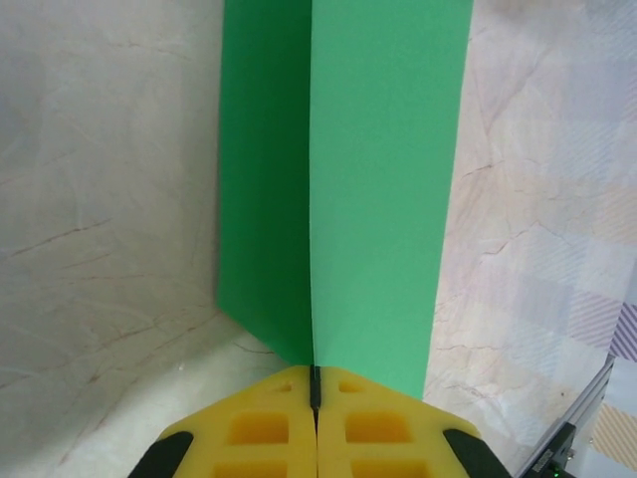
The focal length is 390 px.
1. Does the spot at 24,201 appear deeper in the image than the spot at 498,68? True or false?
False.
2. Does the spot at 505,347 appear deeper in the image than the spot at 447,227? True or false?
True.
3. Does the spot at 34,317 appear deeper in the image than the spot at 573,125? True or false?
False.
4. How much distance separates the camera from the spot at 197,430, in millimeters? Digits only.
62
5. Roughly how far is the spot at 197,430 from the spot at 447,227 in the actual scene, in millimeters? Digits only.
134
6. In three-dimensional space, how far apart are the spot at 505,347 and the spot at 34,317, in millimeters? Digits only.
259
